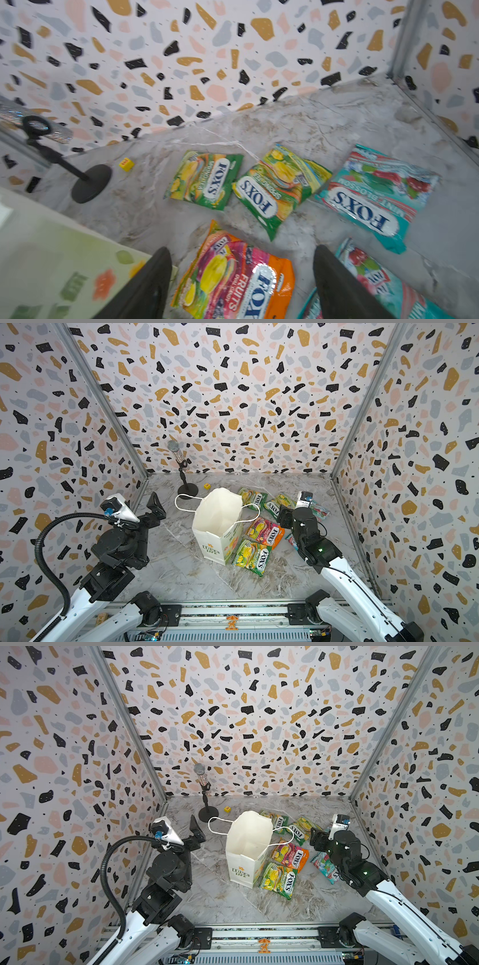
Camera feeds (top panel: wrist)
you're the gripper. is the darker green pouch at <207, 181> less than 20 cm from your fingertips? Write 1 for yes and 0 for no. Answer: 0
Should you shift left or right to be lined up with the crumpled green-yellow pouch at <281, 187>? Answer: Right, I think.
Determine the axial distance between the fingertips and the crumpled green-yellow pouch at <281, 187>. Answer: 0.225 m more.
